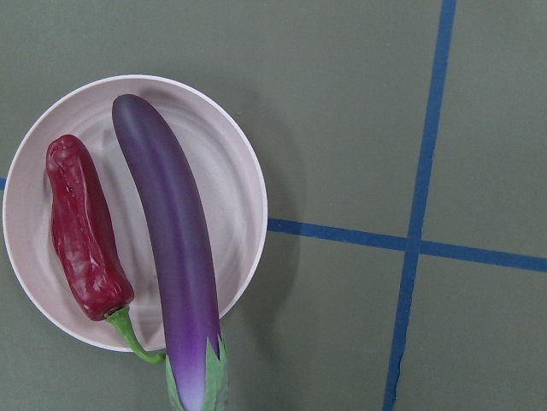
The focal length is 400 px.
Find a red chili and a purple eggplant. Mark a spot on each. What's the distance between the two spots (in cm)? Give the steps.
Red chili: at (81, 232), depth ≈ 28.1 cm
Purple eggplant: at (175, 248), depth ≈ 25.8 cm
Difference in the image plane ≈ 7.3 cm
Depth difference = 28.1 - 25.8 = 2.3 cm
Straight-line distance = √(difference in the image plane² + depth difference²) = √(7.3² + 2.3²) = 7.7 cm
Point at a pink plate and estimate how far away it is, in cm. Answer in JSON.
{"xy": [232, 171], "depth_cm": 29.9}
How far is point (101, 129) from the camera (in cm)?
31.2
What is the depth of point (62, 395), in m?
0.321
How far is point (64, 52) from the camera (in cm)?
32.4
